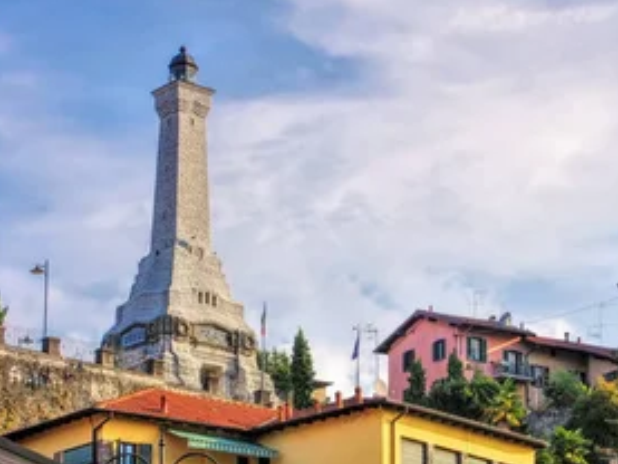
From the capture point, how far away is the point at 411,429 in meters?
71.7

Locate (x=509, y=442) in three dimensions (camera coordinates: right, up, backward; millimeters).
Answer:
(7110, -7468, -76236)

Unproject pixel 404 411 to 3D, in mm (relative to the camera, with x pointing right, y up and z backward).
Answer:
(3172, -5941, -71254)

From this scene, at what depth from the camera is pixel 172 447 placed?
7241 centimetres

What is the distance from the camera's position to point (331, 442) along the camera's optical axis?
2841 inches

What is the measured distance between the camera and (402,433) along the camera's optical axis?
234ft

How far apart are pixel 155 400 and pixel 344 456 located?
778 cm

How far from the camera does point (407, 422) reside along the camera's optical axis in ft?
235

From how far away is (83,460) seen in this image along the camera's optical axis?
72202 mm

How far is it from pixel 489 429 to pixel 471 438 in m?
0.70

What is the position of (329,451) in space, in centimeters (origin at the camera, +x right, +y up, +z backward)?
(67, -735, -7202)

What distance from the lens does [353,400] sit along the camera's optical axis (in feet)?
238

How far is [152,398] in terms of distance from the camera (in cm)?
7570

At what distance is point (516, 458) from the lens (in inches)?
3008
